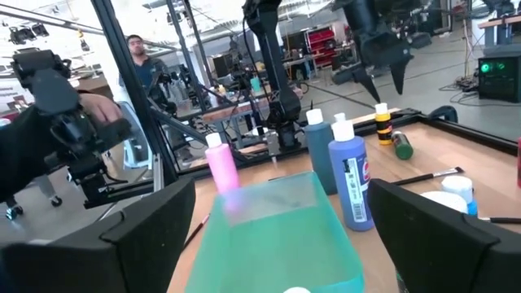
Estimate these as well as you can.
Viewed from the camera, which direction does the pink bottle at pixel (220, 158) move if it trades places with the dark grey bottle at pixel (319, 133): right or left? -> right
From the camera's view, which way would the pink bottle at pixel (220, 158) have to be slid to move it away from the gripper, left or right? -> left
Taking the gripper as zero, is the dark grey bottle at pixel (319, 133)'s sideways error toward the camera's right or left? -> right
